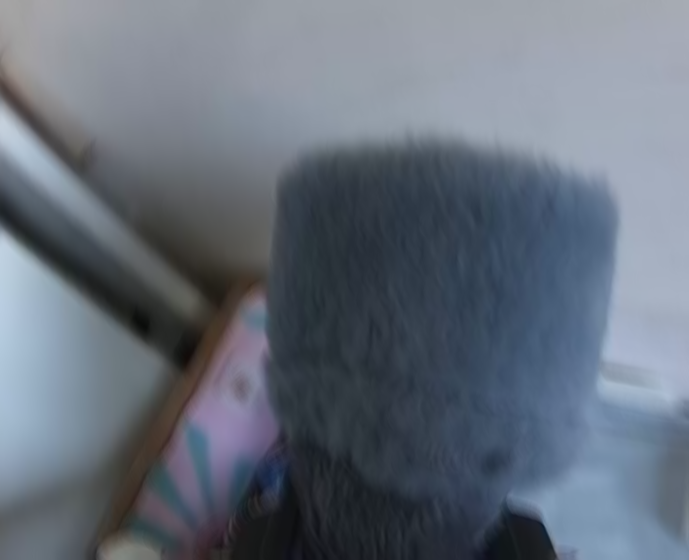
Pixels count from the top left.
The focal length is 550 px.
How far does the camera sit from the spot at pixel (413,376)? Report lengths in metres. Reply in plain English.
From the lens, the spot at pixel (413,376) is about 0.075 m away.
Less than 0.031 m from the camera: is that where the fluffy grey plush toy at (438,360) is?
No.
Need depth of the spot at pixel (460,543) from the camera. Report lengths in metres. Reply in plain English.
The camera sees the spot at pixel (460,543) at a depth of 0.076 m.
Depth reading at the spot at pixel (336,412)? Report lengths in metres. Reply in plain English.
The camera is separated from the spot at pixel (336,412) by 0.078 m.
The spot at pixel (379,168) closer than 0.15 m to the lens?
Yes.
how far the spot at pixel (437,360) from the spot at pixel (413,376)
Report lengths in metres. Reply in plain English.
Measured point to point, the spot at pixel (437,360) and the spot at pixel (413,376) are 0.004 m apart.
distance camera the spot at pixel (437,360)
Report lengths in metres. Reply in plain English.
From the lens, the spot at pixel (437,360) is about 0.074 m away.
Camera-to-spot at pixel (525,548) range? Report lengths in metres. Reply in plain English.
The estimated depth of the spot at pixel (525,548) from the camera is 0.076 m.
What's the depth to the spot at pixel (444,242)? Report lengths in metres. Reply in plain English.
From the lens, the spot at pixel (444,242) is about 0.073 m away.
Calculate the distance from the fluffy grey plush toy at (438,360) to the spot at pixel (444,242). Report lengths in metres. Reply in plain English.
The distance from the fluffy grey plush toy at (438,360) to the spot at pixel (444,242) is 0.016 m.
